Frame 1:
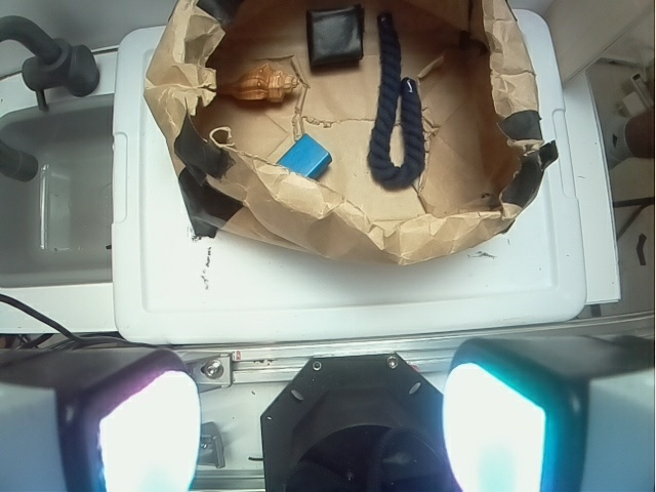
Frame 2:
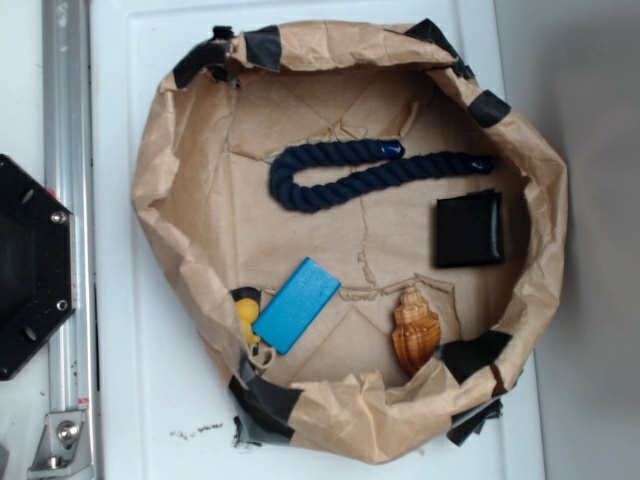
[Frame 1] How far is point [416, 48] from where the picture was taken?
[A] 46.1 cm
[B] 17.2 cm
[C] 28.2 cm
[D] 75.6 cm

[C] 28.2 cm

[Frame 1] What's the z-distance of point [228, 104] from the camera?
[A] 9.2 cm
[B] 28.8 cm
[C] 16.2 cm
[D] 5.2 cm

[B] 28.8 cm

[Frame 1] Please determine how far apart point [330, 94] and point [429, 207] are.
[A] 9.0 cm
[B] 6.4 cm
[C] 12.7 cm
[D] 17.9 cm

[C] 12.7 cm

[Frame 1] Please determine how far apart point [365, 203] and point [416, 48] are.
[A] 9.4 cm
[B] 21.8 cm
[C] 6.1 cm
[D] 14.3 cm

[D] 14.3 cm

